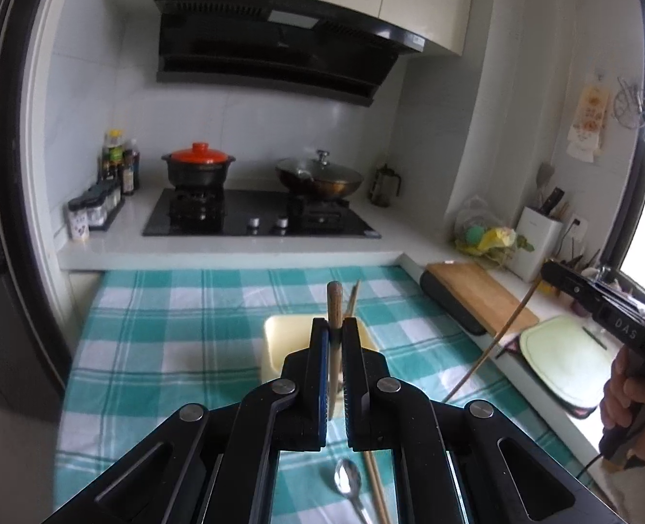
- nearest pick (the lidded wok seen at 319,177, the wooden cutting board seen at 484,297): the wooden cutting board
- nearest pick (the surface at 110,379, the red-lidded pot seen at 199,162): the surface at 110,379
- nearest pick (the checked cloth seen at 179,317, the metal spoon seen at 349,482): the metal spoon
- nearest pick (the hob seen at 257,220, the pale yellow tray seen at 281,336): the pale yellow tray
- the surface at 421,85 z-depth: 108.9 cm
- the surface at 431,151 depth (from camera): 109.0 cm
